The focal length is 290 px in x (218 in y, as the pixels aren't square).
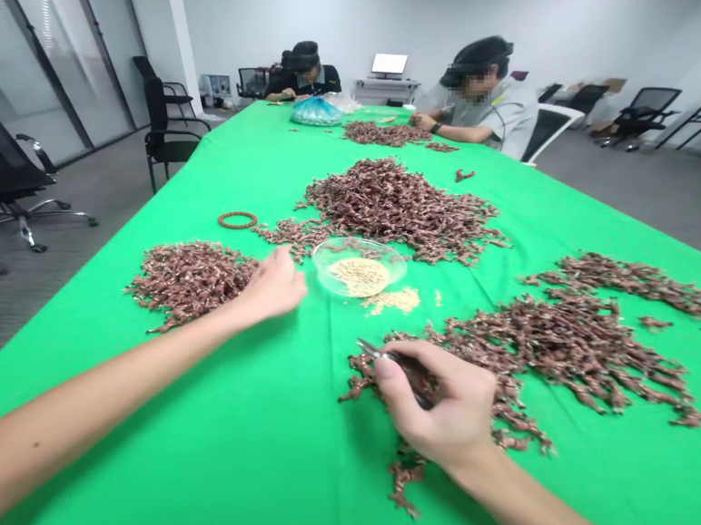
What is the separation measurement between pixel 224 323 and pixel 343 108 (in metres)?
1.98

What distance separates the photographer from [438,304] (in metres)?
0.47

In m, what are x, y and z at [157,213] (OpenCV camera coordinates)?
(-0.412, -0.140, 0.549)

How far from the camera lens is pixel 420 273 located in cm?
53.6

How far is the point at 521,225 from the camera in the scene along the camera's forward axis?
2.514ft

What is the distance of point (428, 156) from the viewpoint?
3.915 feet

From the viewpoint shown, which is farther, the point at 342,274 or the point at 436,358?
the point at 342,274

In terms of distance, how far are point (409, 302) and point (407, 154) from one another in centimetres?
98.2

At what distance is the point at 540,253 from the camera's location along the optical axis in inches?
25.80

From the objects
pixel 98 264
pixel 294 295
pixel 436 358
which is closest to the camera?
pixel 436 358

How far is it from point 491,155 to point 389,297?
117.1 centimetres

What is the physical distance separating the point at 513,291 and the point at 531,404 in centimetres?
23.8

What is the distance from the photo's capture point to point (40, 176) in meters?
1.29

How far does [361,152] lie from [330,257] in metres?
0.85

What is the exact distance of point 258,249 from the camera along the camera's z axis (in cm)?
50.4

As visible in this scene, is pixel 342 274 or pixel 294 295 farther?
pixel 342 274

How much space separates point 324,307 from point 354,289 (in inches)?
2.44

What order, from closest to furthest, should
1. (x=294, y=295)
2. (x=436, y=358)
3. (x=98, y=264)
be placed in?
(x=436, y=358)
(x=294, y=295)
(x=98, y=264)

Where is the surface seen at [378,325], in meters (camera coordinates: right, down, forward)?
(0.035, 0.116, 0.411)

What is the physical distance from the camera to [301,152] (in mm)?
1039

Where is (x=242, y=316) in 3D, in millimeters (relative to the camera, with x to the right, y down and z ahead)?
(-109, 73, 273)

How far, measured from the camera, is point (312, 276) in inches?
18.38

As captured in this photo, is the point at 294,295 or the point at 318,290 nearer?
the point at 294,295
